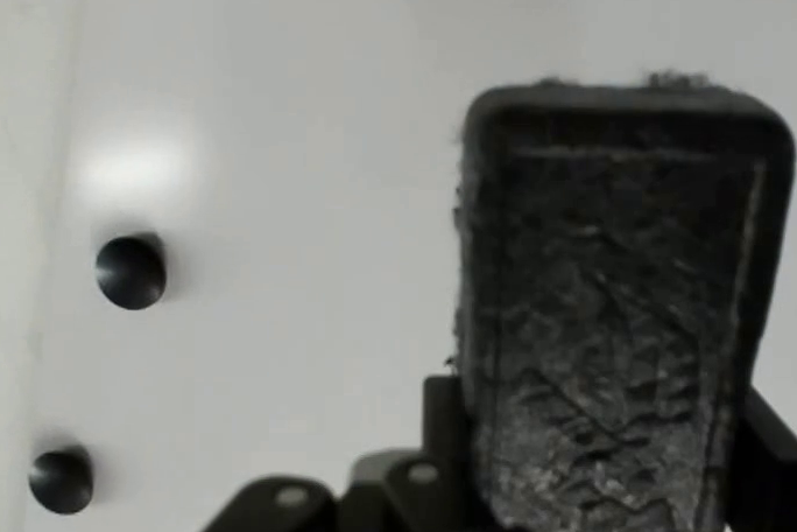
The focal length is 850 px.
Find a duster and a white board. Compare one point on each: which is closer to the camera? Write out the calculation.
Duster: at (615, 308), depth ~ 13.2 cm
White board: at (303, 261), depth ~ 34.3 cm
Comparison: 13.2 < 34.3
Closer: duster
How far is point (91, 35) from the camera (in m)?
0.336
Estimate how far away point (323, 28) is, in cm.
32.2
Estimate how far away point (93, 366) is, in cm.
36.9
